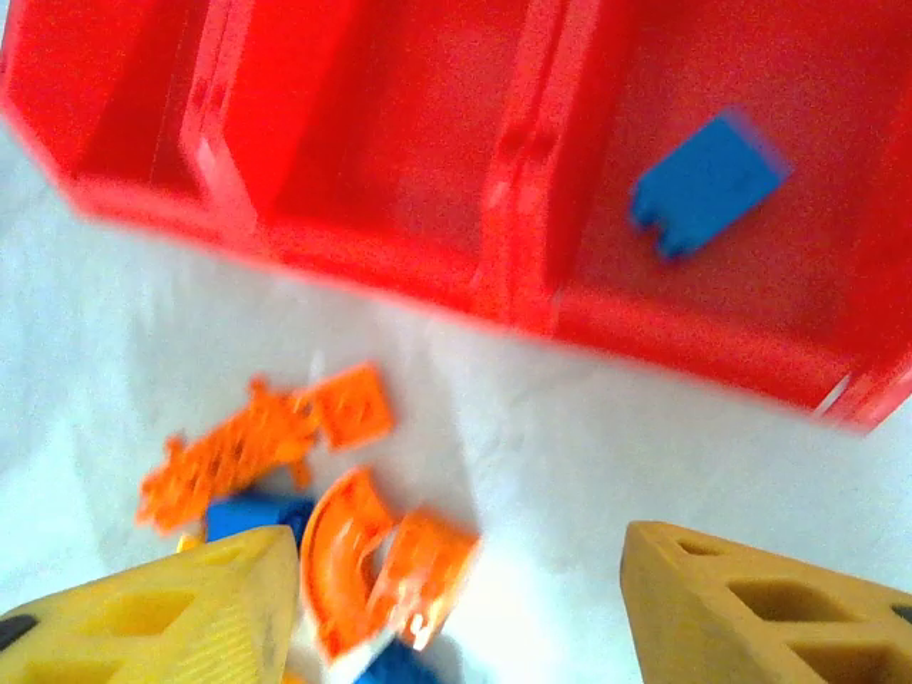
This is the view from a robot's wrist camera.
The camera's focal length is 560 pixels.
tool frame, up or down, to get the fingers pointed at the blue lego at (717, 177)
Up

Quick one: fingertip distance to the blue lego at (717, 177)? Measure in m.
Approximately 0.157 m

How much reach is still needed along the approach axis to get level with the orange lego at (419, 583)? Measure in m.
Approximately 0.098 m

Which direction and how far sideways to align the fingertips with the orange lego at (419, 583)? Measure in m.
0.014 m to the left

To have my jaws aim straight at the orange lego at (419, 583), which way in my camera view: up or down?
Down

